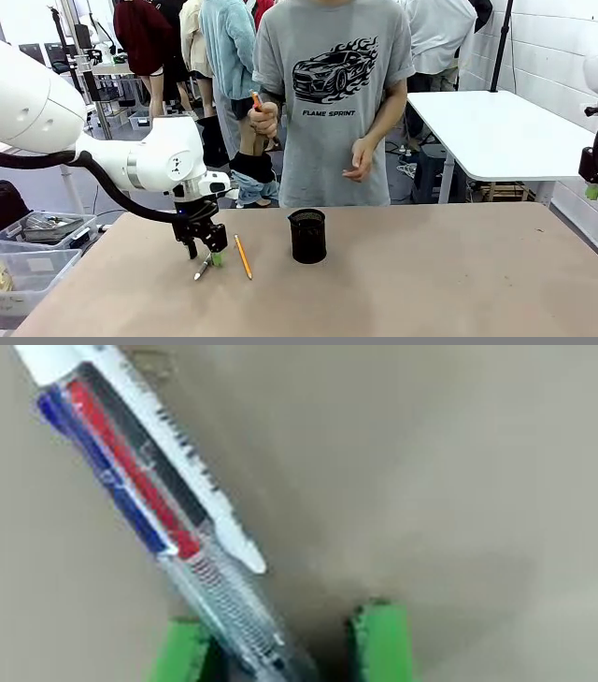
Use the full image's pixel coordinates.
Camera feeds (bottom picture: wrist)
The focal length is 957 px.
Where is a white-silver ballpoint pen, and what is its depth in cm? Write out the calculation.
Position in the image: (163, 484)
Opposite edges: (160, 567), (232, 512)
Size in the image = √((232 − 160)² + (567 − 512)²) = 91 px
Real size ≈ 1.3 cm
Depth = focal length × real size / size in the image = 957 × 1.3 / 91 = 13.7 cm
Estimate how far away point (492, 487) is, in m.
0.15
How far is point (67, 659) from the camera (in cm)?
15.5
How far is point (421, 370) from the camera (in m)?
0.14
